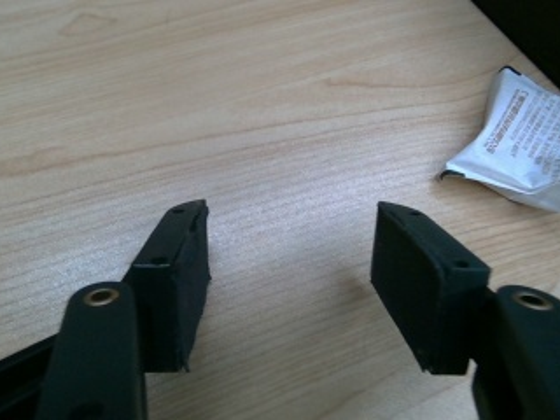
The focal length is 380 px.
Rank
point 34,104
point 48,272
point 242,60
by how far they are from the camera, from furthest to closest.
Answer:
point 242,60 > point 34,104 > point 48,272

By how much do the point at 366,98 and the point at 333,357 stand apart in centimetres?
9.6

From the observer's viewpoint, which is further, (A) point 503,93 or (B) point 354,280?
(A) point 503,93

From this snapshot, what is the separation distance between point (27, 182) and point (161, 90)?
0.06 m

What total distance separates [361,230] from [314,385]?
0.05 metres

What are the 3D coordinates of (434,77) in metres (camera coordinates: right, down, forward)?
(0.064, -0.055, 0.161)

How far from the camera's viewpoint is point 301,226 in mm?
122

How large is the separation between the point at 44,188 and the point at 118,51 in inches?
2.44

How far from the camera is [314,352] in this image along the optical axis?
107 mm

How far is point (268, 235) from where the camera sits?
0.390 ft

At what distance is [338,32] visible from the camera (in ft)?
0.54

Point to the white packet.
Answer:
(536, 146)

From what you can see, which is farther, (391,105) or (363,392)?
(391,105)

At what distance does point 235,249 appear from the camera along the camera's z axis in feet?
0.38

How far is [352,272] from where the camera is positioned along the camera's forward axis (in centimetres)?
11.9

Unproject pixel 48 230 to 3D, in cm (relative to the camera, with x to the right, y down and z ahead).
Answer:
(-6.9, 0.6, 10.8)

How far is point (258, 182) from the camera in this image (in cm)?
12.6

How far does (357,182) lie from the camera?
132 mm
